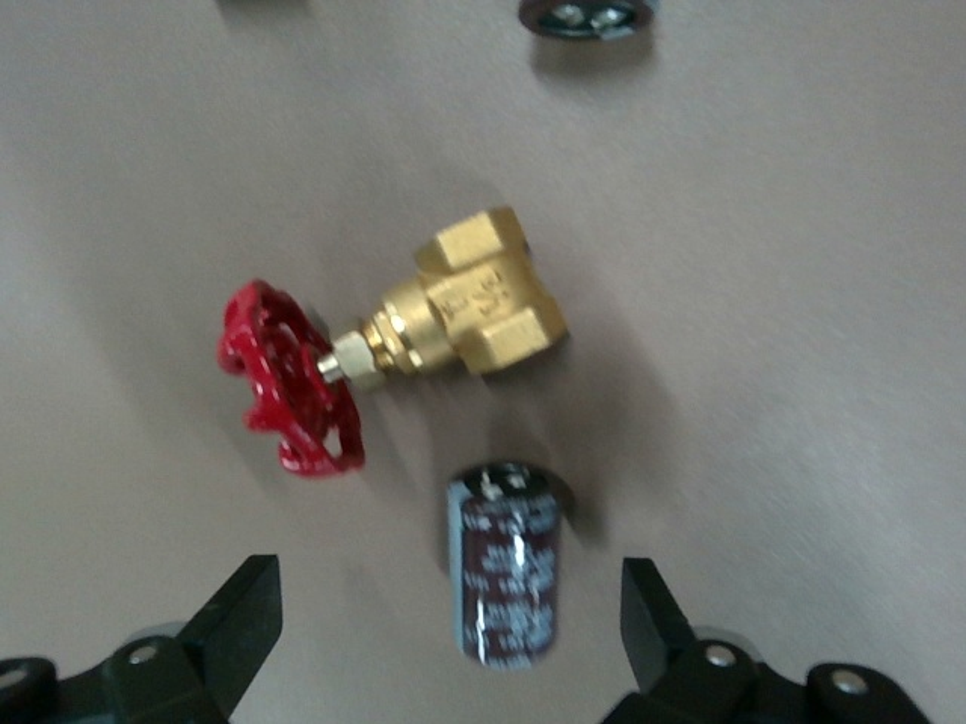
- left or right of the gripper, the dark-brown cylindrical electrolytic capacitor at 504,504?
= right
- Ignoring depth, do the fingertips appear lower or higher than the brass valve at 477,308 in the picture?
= Lower.
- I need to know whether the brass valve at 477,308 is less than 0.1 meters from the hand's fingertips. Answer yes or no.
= Yes.
